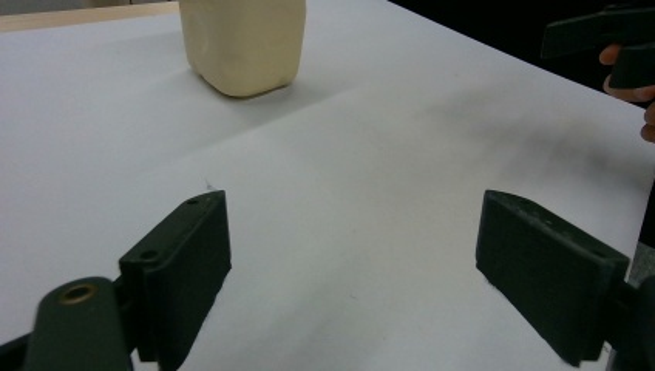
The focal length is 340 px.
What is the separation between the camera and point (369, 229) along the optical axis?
216 mm

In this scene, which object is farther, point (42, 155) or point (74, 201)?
point (42, 155)

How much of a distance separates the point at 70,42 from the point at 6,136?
14.8cm

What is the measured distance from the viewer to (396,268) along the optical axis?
198 mm

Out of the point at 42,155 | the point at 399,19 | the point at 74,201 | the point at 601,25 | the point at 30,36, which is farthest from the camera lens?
the point at 399,19

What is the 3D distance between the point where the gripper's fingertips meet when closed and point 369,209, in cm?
11.7

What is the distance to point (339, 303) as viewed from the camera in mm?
176

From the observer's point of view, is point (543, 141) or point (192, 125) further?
point (543, 141)

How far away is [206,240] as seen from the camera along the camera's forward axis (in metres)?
0.082

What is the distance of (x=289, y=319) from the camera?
0.166 m

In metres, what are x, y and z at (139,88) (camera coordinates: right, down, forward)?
(-0.159, -0.082, 0.282)

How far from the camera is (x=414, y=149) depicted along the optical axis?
290mm

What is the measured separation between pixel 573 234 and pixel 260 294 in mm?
140

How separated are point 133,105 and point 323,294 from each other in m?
0.211

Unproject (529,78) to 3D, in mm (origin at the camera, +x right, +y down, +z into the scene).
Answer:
(281, -150, 464)

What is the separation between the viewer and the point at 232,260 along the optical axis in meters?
0.183

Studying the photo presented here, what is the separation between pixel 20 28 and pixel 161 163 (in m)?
0.285

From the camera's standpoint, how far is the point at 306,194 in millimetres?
229

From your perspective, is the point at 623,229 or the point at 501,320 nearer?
the point at 501,320

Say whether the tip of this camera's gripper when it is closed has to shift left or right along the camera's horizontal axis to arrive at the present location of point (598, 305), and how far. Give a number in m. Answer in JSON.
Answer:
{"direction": "right", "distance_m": 0.044}

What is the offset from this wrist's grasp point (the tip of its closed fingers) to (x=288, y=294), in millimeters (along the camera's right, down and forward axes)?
(-30, 49, 61)

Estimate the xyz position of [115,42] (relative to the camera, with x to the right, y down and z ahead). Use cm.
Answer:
(-21.1, -14.2, 33.0)

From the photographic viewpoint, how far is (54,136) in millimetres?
225

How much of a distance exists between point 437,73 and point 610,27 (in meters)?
0.186

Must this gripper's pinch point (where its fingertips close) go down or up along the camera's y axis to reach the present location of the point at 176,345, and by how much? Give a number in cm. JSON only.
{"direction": "down", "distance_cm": 2.5}

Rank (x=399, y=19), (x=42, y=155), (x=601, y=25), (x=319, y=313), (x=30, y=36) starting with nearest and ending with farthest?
1. (x=319, y=313)
2. (x=42, y=155)
3. (x=601, y=25)
4. (x=30, y=36)
5. (x=399, y=19)

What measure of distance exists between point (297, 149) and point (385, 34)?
0.309 m
